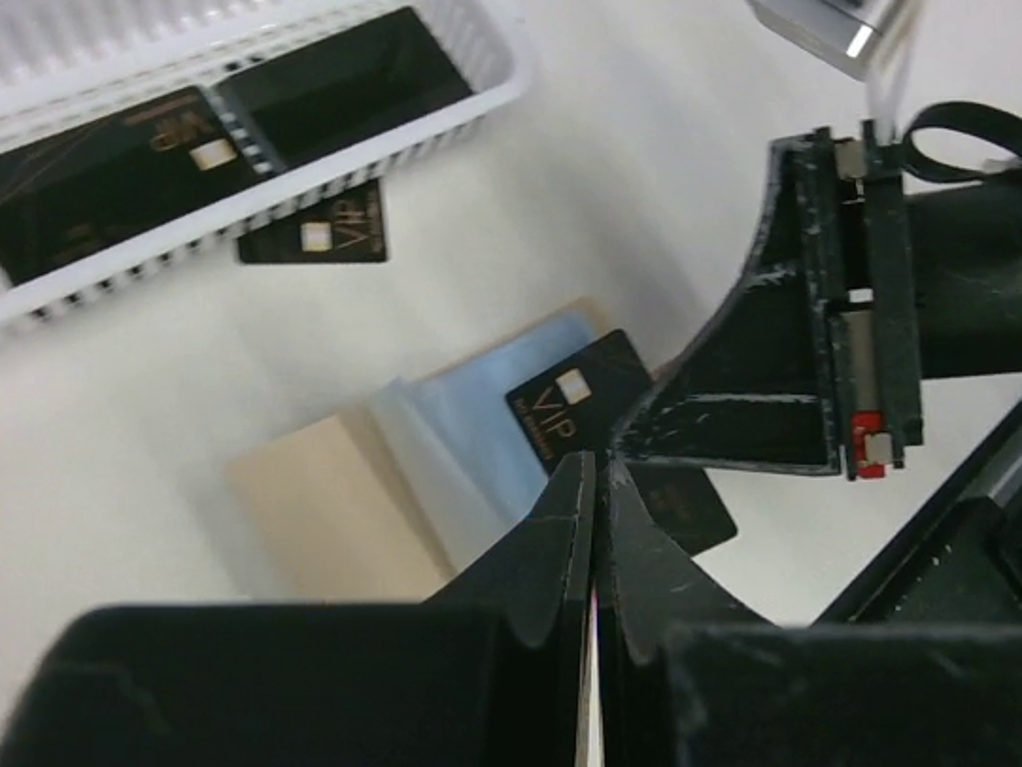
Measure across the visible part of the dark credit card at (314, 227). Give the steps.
Physical span ≈ 4.9 cm
Edges: (247, 235), (384, 220)
Apparent span = sqrt((384 - 247)^2 + (235 - 220)^2) = 138 px
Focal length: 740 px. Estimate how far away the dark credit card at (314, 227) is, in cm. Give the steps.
Distance from the camera = focal length * physical span / apparent span = 740 * 4.9 / 138 = 26.3 cm
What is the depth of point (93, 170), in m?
0.245
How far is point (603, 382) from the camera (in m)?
0.284
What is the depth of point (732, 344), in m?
0.233
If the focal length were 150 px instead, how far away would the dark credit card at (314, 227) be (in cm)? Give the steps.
Distance from the camera = focal length * physical span / apparent span = 150 * 4.9 / 138 = 5.3 cm
